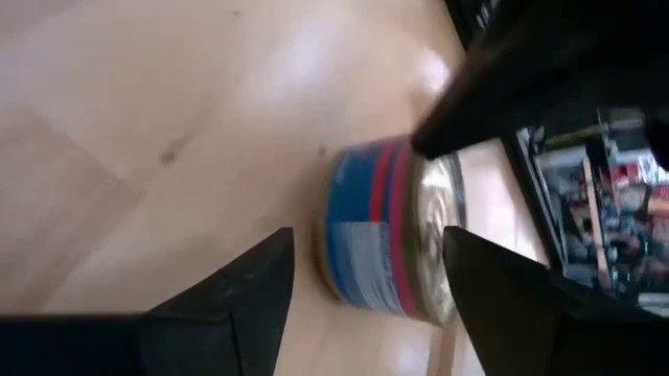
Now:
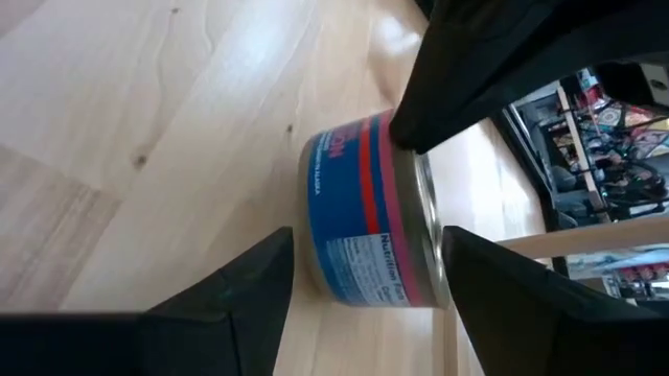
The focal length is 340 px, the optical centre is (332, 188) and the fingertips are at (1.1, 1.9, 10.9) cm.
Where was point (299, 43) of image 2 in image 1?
[348, 66]
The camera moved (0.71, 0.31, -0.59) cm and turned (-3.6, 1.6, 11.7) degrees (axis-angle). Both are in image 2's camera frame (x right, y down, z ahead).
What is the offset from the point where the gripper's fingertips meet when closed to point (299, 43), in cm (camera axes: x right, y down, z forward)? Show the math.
Match in image 1: (348, 66)
Lens distortion: small
With the camera's turn undone = (348, 66) rotated by (3.6, -1.6, -11.7) degrees = (311, 42)
Disparity in x = 311 - 299 = 12 px
Pixels from centre = 311 - 332 = -21 px
Depth = (focal length * move right - pixels from centre * move ahead) / disparity = (340 * 0.71 - (-21) * (-0.59)) / 12 = (241.4 - 12.39) / 12 = 229.01 / 12 = 19.1 cm
Right of the camera = (x - centre x) * depth / focal length = (299 - 332) * 19.1 / 340 = -1.9 cm
Down from the camera = (y - centre y) * depth / focal length = (43 - 188) * 19.1 / 340 = -8.1 cm
Offset = (right, down, depth) - fingertips = (-1.9, -8.1, 19.1) - (1.1, 1.9, 10.9) = (-3.0, -10.0, 8.2) cm
Between the fingers? no
